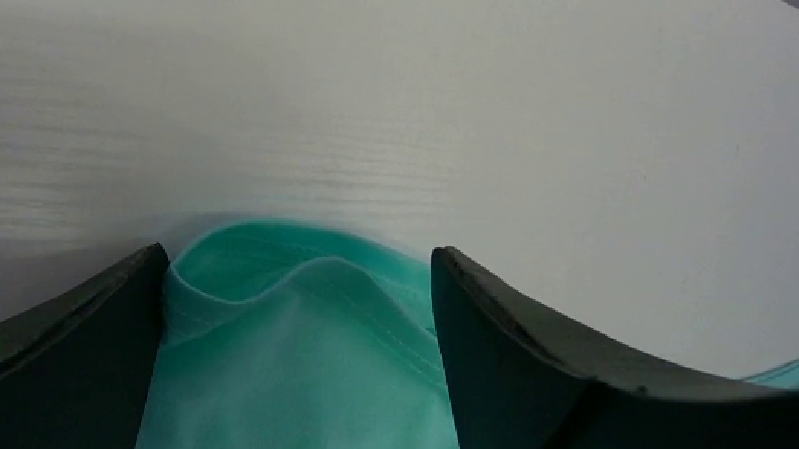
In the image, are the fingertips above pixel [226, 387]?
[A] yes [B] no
A
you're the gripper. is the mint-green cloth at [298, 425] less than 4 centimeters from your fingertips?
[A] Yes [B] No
B
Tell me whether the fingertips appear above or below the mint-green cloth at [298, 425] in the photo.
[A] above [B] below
A
